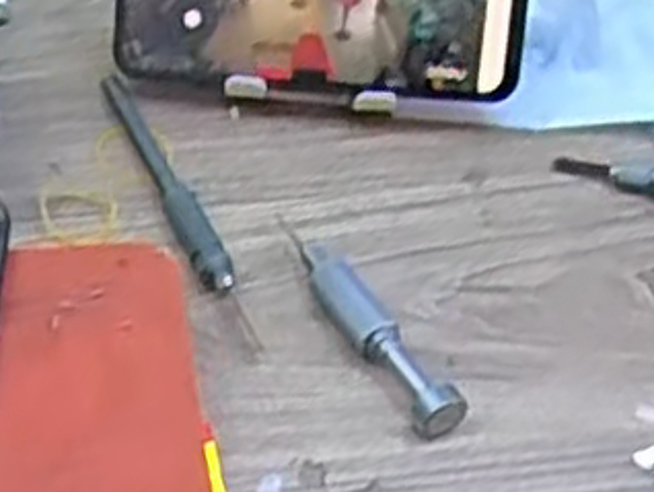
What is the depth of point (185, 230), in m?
0.503
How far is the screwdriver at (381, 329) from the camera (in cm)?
47.0
